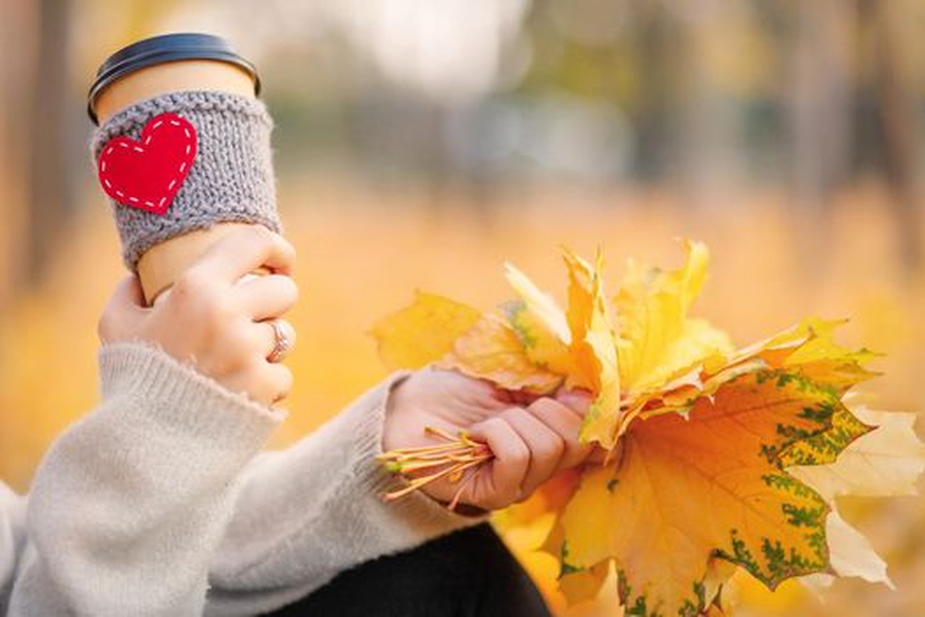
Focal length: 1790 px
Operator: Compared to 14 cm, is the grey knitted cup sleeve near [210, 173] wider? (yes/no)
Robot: No.
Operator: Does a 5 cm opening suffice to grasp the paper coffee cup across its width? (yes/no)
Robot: No.
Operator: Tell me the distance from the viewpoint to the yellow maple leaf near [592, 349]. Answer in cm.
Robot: 97.0 cm.
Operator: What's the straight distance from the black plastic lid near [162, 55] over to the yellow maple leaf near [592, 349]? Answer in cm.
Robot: 27.7 cm.
